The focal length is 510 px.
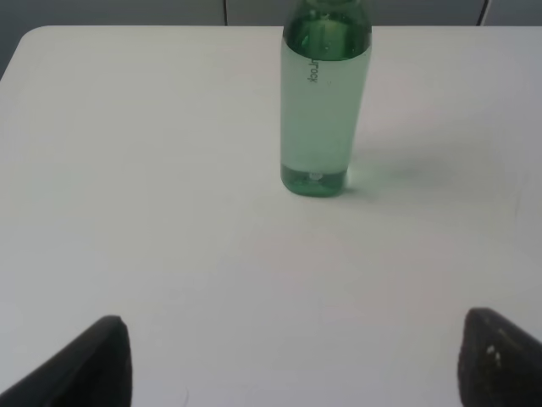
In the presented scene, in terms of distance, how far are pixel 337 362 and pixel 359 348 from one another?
0.020m

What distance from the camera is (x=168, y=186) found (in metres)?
0.473

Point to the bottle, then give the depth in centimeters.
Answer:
[322,119], 38.5 centimeters

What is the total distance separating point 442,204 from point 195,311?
236mm

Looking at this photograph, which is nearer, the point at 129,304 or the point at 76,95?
the point at 129,304

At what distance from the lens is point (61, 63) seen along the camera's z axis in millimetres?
594

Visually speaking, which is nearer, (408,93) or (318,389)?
(318,389)

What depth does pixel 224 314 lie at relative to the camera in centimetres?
39.0

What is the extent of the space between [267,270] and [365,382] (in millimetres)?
112

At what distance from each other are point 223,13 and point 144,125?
35.9 centimetres

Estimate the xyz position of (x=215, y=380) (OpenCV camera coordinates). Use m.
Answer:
(-0.038, 0.125, 0.359)

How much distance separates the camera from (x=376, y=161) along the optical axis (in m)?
0.495

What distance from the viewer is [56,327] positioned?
38.5cm

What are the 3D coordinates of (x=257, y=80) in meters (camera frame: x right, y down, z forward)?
(-0.014, -0.135, 0.582)

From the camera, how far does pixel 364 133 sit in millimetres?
520

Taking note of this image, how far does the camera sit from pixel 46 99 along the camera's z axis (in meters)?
0.553

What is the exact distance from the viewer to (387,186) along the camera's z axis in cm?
47.4
